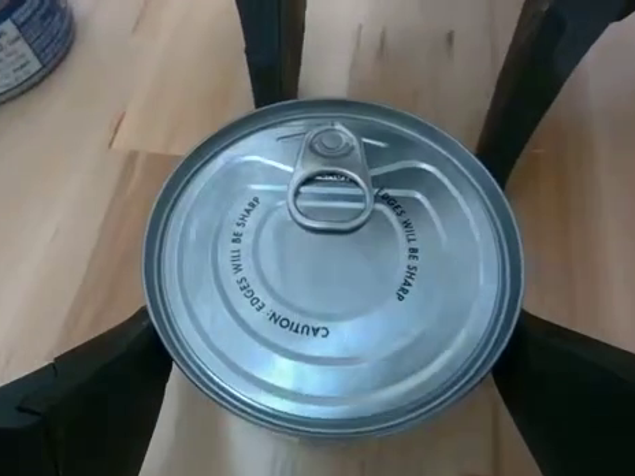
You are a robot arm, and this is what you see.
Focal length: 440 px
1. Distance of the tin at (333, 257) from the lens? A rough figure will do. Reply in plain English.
Estimated at 97 mm.
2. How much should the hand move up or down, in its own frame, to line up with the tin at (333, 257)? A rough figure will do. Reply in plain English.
You need 21 mm up.
